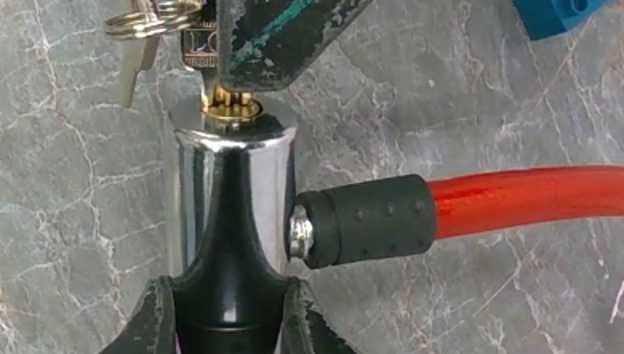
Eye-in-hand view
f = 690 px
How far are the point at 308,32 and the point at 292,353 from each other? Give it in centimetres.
5.2
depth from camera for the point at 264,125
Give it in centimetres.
12.2
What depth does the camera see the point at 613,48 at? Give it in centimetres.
31.9
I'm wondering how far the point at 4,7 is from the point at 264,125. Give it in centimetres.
13.8
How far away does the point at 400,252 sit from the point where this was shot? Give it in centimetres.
14.0
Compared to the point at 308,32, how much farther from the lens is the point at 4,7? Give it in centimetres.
10.0
